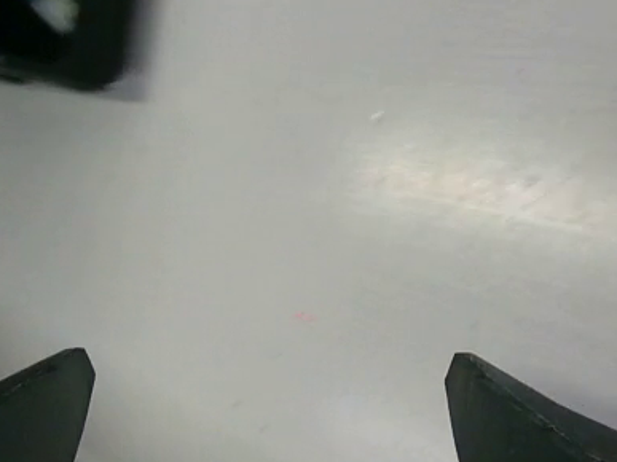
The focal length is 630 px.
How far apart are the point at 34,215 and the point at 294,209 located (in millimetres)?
266

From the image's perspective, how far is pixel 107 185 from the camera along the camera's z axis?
0.44m

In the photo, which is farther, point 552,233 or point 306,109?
point 306,109

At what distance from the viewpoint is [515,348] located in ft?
0.84

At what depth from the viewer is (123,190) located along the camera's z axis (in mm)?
424

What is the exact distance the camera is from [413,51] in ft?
0.97

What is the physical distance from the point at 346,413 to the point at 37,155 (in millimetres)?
336

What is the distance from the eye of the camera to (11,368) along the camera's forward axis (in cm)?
51.0

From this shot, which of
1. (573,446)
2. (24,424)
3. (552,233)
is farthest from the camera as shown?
(552,233)

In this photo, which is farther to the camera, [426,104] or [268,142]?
[268,142]

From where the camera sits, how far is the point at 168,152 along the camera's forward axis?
1.306 feet

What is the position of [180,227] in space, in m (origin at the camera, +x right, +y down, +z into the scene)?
(-0.079, -0.002, 0.387)

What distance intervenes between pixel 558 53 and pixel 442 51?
51 mm

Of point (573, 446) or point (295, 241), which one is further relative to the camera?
point (295, 241)

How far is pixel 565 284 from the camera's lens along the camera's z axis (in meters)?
0.25

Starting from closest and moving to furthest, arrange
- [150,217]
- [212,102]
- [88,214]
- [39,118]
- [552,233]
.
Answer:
[552,233], [212,102], [150,217], [88,214], [39,118]

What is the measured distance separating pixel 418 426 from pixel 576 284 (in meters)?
0.09

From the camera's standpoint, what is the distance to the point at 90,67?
392mm

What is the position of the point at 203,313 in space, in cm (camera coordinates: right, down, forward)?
(-6.3, 4.9, 37.1)

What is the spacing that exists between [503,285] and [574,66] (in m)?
0.09

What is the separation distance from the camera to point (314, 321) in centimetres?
32.0

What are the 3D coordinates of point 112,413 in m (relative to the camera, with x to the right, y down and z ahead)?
(-0.137, 0.127, 0.422)

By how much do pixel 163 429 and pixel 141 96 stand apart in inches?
8.57
